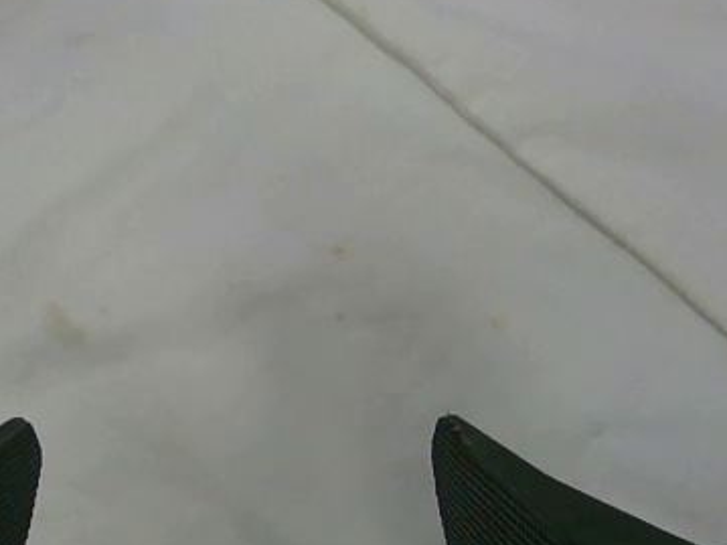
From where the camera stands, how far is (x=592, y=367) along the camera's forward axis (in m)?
0.226

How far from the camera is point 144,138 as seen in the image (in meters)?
0.258

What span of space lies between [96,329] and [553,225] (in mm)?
144

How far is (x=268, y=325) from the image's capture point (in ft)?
0.792

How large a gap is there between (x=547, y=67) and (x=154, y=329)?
5.54 inches

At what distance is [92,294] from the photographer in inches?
9.92

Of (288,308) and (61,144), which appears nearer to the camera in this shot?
(288,308)

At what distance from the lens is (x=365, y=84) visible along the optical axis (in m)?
0.249

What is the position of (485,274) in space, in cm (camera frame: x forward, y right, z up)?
(23.4, 3.4, -0.1)

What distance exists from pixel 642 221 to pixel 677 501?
76mm

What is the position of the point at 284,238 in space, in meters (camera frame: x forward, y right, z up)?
(0.245, -0.025, 0.010)

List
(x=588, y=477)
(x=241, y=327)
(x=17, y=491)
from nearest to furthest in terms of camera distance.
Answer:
(x=17, y=491), (x=588, y=477), (x=241, y=327)

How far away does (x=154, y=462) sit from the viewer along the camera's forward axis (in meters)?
0.240

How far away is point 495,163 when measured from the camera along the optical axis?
0.784 feet

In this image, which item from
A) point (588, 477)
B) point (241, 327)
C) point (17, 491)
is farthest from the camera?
point (241, 327)

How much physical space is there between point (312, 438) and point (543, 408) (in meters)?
0.066

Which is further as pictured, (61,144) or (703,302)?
(61,144)

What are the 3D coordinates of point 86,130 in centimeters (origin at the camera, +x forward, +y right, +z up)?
(26.1, -9.3, 4.8)

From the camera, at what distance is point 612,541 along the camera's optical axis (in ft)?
0.294

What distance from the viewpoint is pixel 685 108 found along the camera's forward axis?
233mm

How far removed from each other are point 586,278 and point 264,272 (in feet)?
0.305

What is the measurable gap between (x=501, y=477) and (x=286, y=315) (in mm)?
136

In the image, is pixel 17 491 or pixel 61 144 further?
pixel 61 144
